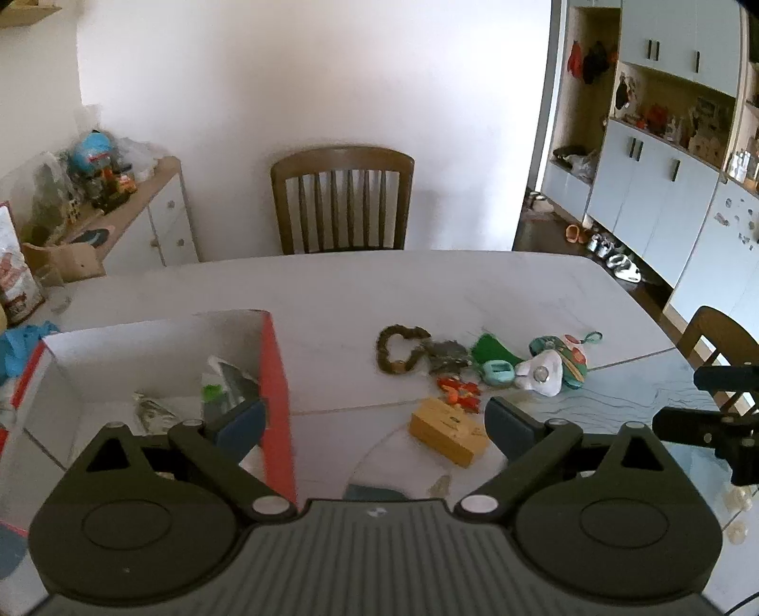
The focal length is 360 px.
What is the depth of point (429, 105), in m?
1.015
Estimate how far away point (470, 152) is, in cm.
114.6
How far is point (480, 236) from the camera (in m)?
1.390
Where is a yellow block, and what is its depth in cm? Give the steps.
Position in the image: (441, 426)
Endpoints: (436, 450), (462, 411)
Size in pixels = sqrt((462 - 436)^2 + (450 - 411)^2) = 47 px
Physical size ≈ 4.4 cm
Depth = focal length * physical size / size in pixels = 360 * 4.4 / 47 = 33.7 cm
